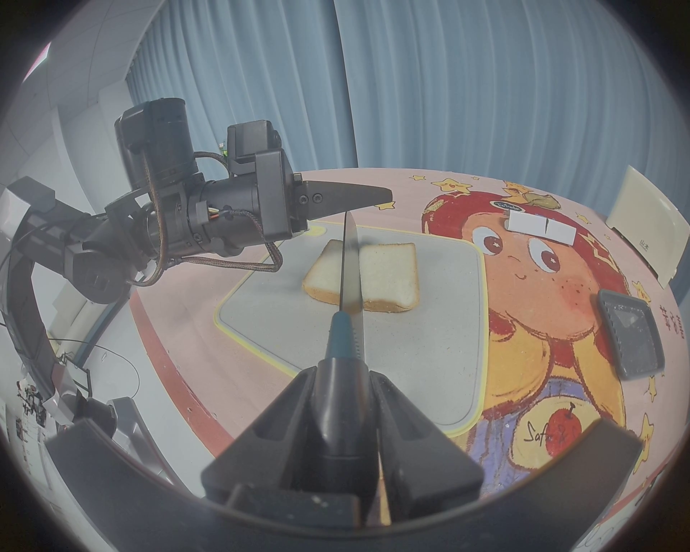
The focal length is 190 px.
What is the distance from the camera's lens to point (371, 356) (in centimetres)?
13.1

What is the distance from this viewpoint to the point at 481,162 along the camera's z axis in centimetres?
66.1

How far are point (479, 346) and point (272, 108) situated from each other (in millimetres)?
1414

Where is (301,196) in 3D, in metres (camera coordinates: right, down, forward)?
(-0.031, -0.056, 0.125)

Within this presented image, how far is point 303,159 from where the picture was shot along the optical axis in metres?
1.036

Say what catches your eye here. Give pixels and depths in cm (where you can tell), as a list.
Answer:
- knife (351, 265)
- white cutting board (424, 344): 12.9 cm
- dark square plate (630, 334)
- small white paper tag (541, 225)
- toaster (651, 223)

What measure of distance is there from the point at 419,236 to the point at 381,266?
86 millimetres

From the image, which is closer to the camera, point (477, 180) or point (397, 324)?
point (397, 324)

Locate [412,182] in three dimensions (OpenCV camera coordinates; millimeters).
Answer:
(142, -197, 359)

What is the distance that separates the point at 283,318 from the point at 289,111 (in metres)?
1.224

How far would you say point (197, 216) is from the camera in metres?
0.100

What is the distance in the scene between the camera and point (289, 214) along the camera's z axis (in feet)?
0.309

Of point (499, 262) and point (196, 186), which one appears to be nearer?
point (196, 186)

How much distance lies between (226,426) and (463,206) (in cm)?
40.5

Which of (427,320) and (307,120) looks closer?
(427,320)

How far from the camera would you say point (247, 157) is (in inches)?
4.44

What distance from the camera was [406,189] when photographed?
0.338m

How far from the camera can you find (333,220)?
281 mm
